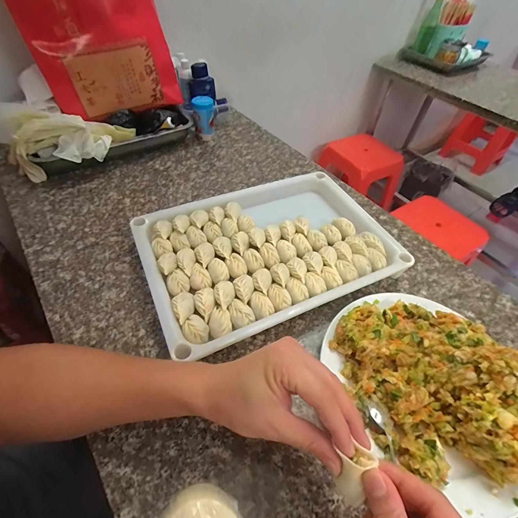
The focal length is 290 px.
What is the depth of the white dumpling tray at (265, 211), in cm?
47.0
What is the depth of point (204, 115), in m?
0.685
